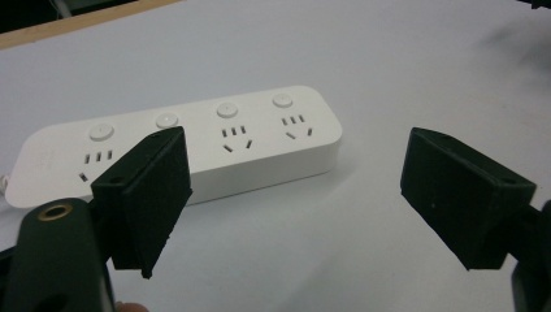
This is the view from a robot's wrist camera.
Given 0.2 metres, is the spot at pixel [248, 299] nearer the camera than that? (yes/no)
yes
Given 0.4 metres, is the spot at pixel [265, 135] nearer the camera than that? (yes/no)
yes
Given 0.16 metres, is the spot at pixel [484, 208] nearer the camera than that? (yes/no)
yes
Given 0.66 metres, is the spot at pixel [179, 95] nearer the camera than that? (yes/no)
yes
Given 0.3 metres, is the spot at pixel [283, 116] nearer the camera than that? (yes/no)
yes
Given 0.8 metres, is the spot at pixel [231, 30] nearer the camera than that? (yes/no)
yes
